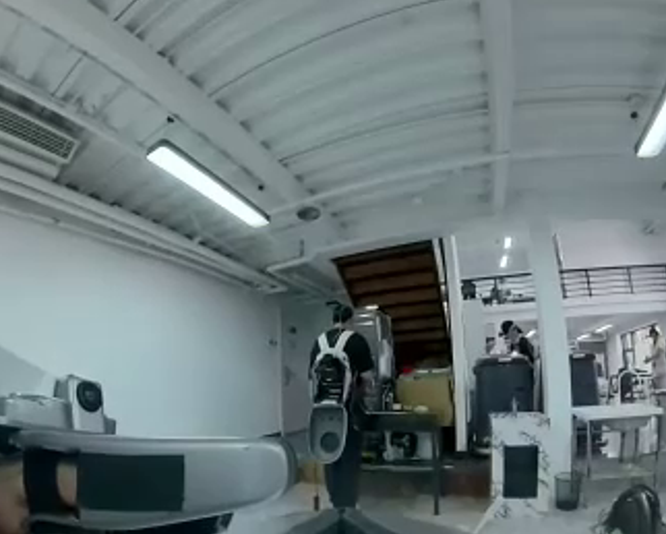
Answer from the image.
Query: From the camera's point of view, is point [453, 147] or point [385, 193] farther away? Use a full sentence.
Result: Between point [385, 193] and point [453, 147], the one lying at greater depth is point [385, 193].
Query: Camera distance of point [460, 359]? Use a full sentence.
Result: The camera sees point [460, 359] at a depth of 2.95 metres.
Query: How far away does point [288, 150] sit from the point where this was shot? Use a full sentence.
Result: The distance from the camera to point [288, 150] comes out to 2.45 metres.
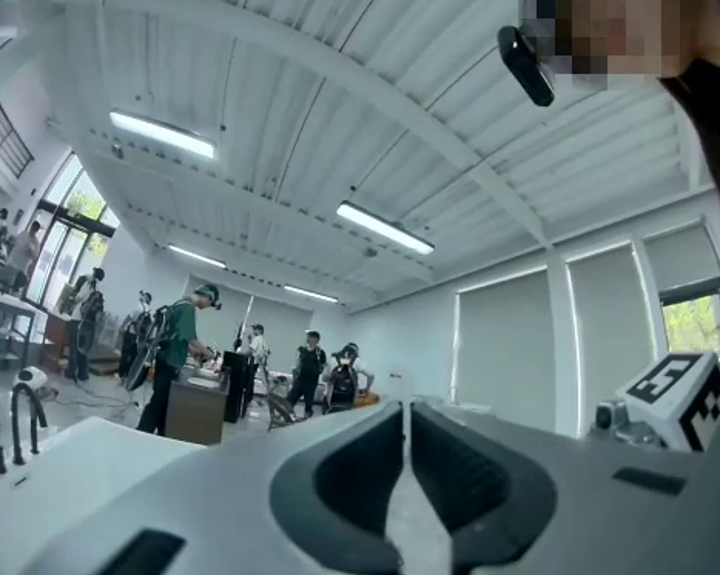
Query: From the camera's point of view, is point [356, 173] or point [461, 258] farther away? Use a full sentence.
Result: Between point [461, 258] and point [356, 173], the one lying at greater depth is point [461, 258].
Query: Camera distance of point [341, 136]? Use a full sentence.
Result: The camera sees point [341, 136] at a depth of 1.76 metres.
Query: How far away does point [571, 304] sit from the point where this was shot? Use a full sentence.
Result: The distance from the camera to point [571, 304] comes out to 1.87 metres.
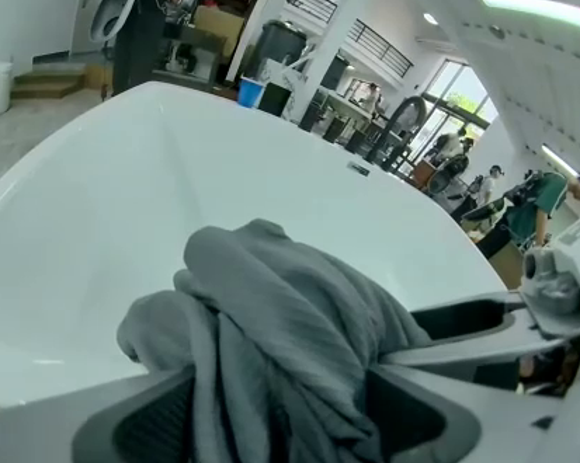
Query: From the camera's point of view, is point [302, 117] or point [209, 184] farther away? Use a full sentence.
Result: Between point [209, 184] and point [302, 117], the one lying at greater depth is point [302, 117].
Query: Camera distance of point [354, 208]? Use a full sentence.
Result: The camera sees point [354, 208] at a depth of 0.87 metres.
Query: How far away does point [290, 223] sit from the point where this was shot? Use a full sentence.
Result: The distance from the camera to point [290, 223] comes out to 0.83 metres.
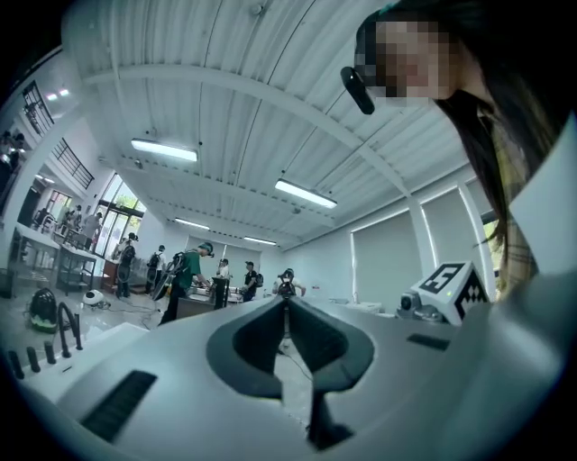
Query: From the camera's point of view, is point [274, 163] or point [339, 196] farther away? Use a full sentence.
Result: Between point [339, 196] and point [274, 163], the one lying at greater depth is point [339, 196].
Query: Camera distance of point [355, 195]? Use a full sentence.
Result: The camera sees point [355, 195] at a depth of 2.54 metres.
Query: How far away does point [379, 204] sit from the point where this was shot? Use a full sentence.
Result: The distance from the camera to point [379, 204] comes out to 2.41 metres.
